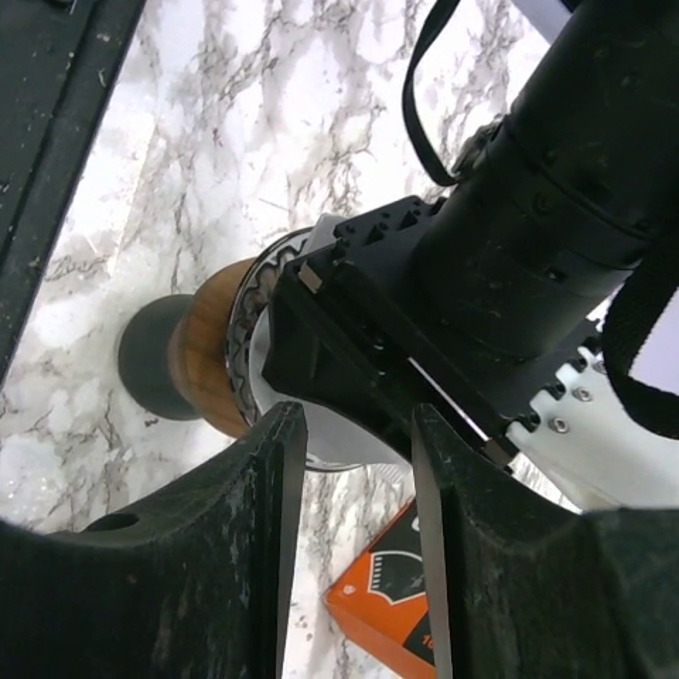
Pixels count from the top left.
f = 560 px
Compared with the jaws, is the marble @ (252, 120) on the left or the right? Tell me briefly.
left
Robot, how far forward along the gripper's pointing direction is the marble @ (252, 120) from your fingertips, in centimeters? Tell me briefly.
34.5cm along the approach axis.
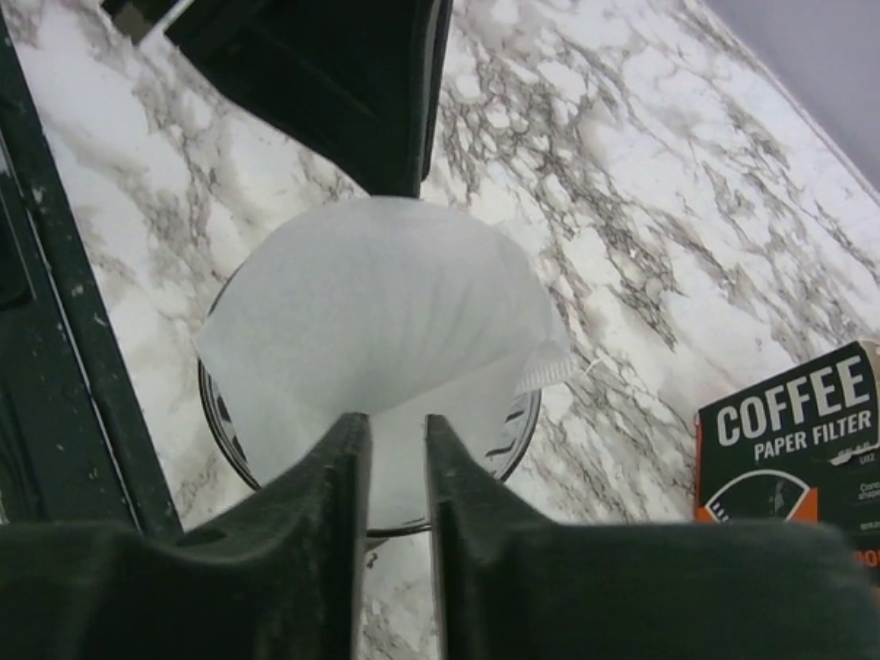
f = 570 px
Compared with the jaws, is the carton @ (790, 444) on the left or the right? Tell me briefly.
right
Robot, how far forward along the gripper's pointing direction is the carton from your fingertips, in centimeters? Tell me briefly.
9.8cm along the approach axis.
